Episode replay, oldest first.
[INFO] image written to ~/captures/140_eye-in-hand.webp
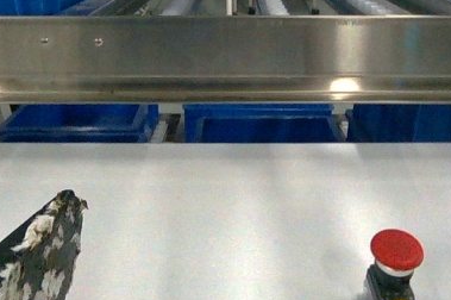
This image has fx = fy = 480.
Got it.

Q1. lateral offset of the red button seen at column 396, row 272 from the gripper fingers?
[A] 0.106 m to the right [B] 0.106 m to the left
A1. A

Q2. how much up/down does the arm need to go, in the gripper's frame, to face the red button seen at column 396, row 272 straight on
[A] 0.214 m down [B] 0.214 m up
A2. A

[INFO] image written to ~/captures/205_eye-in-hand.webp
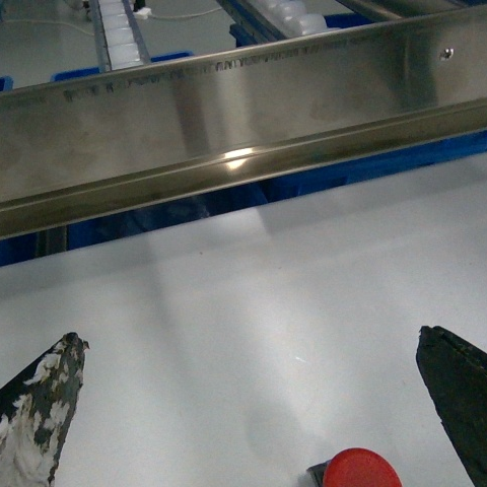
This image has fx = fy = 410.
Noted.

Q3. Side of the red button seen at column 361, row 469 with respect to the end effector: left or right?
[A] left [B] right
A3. B

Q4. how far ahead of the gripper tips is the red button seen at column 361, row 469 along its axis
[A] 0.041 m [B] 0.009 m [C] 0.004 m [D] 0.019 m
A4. A

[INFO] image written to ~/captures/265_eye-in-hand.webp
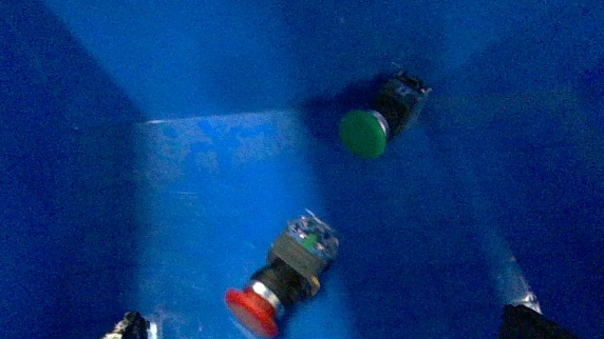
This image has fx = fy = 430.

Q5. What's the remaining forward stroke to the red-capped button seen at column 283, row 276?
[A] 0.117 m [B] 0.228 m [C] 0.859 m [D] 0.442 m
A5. A

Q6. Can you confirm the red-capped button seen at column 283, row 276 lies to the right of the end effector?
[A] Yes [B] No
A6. B

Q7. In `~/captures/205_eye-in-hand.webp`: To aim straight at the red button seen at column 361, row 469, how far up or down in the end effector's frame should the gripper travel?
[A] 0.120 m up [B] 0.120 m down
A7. B

